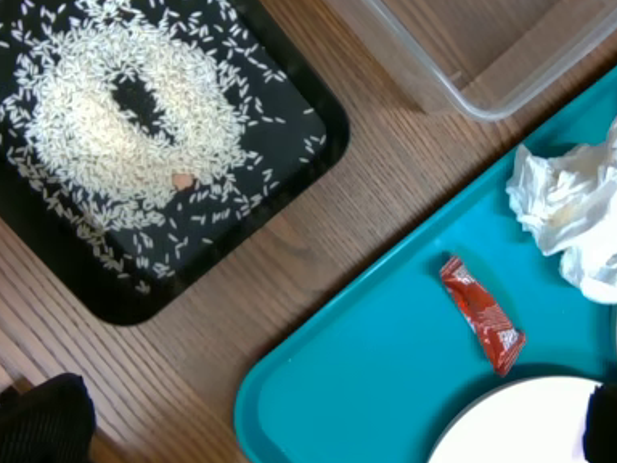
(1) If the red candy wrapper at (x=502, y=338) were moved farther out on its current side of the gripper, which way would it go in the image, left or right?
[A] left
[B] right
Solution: [B]
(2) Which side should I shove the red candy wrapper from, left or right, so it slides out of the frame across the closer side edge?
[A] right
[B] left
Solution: [B]
